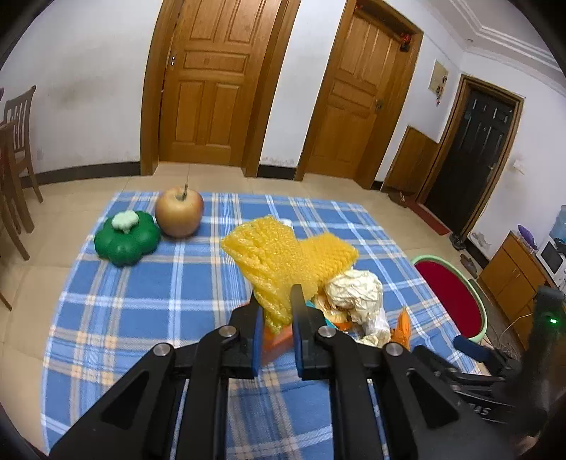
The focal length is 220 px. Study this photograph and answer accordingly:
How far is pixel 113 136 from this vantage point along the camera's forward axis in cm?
114.9

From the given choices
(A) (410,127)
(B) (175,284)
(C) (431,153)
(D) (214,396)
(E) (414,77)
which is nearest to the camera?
(D) (214,396)

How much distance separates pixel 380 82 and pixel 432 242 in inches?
67.08

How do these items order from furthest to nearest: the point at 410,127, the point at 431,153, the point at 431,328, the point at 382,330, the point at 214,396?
the point at 431,153 > the point at 410,127 > the point at 431,328 > the point at 382,330 > the point at 214,396

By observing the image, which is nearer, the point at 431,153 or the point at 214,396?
the point at 214,396

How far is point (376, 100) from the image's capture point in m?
1.811

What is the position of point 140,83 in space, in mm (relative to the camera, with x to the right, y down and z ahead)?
(-964, -1037, 991)

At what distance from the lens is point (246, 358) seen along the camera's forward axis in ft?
0.210

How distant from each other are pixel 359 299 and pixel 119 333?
238mm

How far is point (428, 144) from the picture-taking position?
205.4 cm

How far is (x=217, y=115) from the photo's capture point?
1.567 metres

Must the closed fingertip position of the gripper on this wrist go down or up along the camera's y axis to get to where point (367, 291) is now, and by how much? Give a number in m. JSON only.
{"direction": "down", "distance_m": 0.022}

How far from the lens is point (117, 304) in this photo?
17.2 centimetres

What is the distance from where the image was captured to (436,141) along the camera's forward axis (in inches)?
82.44

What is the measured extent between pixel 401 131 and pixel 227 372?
8.367ft

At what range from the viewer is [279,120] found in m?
1.547

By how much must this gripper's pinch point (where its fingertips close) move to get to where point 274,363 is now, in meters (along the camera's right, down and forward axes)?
(-0.006, 0.085, 0.045)

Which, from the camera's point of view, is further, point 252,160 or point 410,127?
point 410,127

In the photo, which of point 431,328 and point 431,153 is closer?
point 431,328

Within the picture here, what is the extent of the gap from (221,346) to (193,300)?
0.535ft

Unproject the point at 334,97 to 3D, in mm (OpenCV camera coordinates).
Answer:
(509, -1280, 1710)

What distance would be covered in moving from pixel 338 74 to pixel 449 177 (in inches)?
75.36

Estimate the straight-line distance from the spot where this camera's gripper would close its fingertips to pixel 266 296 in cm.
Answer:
2.9

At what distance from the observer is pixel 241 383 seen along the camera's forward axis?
6.01 inches

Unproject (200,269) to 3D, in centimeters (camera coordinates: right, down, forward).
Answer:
(-9.5, 4.2, 24.3)

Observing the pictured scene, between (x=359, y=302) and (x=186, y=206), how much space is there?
0.228m

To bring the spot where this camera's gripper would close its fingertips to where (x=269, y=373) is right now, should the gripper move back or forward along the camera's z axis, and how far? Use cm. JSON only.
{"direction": "forward", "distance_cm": 3.6}
